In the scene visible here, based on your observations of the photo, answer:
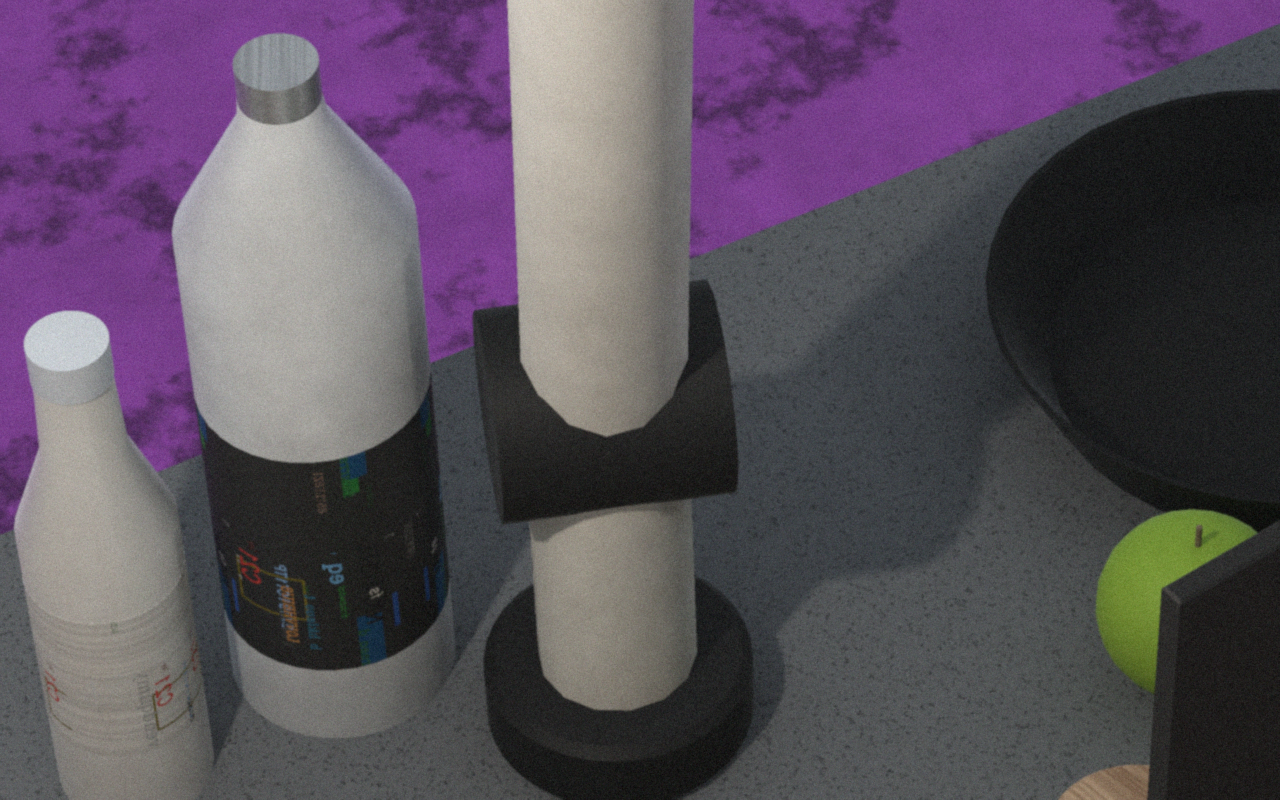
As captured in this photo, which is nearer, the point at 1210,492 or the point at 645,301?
the point at 645,301

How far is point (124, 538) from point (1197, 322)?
1.647 ft

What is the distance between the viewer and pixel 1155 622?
1826 millimetres

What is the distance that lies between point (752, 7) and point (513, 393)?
187.7cm

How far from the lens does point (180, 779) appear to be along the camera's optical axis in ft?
6.029

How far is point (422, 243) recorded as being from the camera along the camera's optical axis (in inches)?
133.80

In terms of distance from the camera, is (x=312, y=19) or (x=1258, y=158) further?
(x=312, y=19)

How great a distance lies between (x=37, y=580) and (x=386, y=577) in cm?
13.6

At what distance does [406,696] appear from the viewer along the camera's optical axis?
1867 mm

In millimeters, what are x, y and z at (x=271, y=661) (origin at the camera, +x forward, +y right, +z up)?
(1849, -141, -100)

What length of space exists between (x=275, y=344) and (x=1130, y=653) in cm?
35.8

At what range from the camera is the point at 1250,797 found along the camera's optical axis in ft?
4.655

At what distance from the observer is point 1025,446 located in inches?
77.46

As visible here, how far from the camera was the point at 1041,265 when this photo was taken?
201.1 centimetres

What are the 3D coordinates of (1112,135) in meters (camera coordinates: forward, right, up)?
(2.034, 0.199, 0.111)

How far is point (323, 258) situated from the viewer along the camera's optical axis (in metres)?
1.700

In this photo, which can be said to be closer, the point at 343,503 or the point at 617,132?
the point at 617,132
